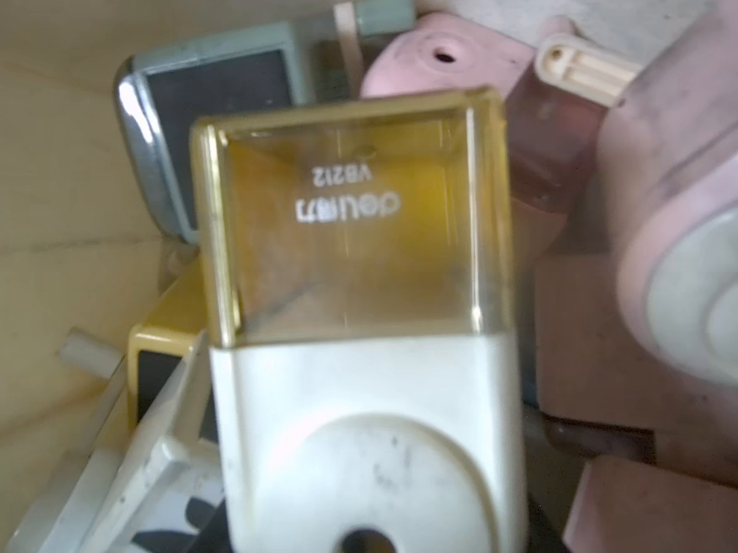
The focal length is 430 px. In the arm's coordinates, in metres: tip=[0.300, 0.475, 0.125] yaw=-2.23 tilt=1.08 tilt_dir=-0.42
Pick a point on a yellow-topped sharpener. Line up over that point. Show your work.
Yellow-topped sharpener: pixel (358, 327)
Spot straight below the gripper: (373, 487)
Gap right in the picture ≈ 0.018 m, ignoring height (the point only appears left of the landing spot because of the viewpoint)
Gap up in the picture ≈ 0.015 m
Picture right, in the arm's axes = (cos(yaw), sin(yaw)) = (cos(-2.23), sin(-2.23)) = (-0.612, -0.790)
Picture up, in the arm's axes = (-sin(yaw), cos(yaw)) = (0.790, -0.612)
Move = gap right * picture right + gap up * picture up = 0.018 * (-0.612, -0.790) + 0.015 * (0.790, -0.612) = (0.001, -0.023) m
Goal = tip + move = (0.300, 0.475) + (0.001, -0.023) = (0.301, 0.452) m
Length of the move = sqrt(0.001^2 + (-0.023)^2) = 0.023 m
Lined up before moving (within 0.02 m)? 0.023 >= 0.02, so no
